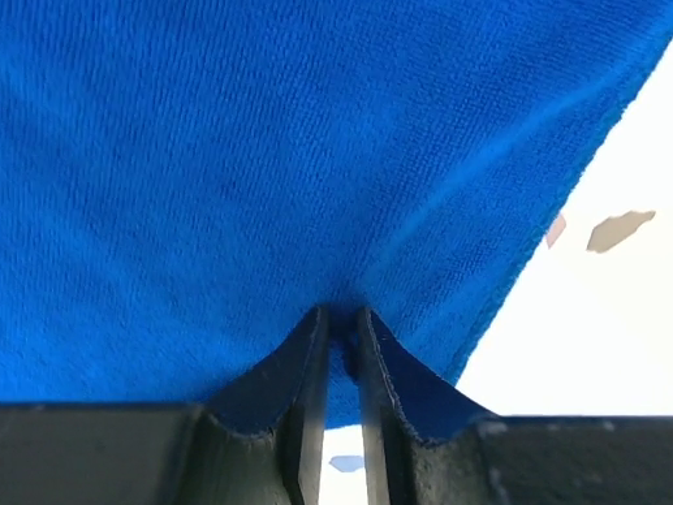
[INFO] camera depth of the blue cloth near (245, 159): 0.122 m
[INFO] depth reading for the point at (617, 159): 0.132 m
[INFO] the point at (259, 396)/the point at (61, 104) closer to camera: The point at (259, 396)
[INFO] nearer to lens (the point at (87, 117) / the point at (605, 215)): The point at (87, 117)
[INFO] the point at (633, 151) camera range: 0.131 m
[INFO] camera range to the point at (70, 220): 0.127 m
